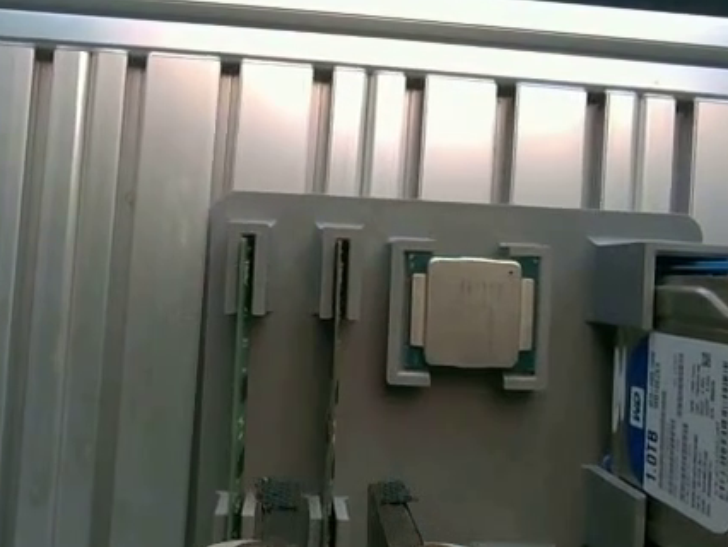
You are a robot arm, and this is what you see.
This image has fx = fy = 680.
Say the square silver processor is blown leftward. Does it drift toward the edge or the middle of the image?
The middle.
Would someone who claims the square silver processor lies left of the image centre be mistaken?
Yes.
